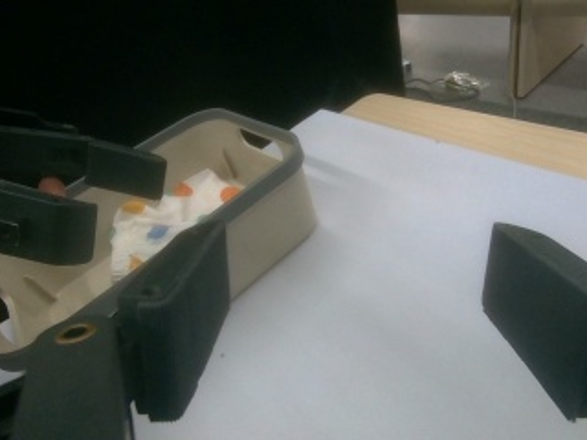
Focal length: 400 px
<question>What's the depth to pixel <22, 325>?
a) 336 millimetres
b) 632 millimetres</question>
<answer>a</answer>
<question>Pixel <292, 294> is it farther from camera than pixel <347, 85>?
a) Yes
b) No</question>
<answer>b</answer>
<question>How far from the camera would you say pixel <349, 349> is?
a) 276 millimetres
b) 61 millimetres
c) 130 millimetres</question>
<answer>a</answer>
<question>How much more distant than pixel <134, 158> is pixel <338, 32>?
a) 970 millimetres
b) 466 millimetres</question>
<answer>a</answer>
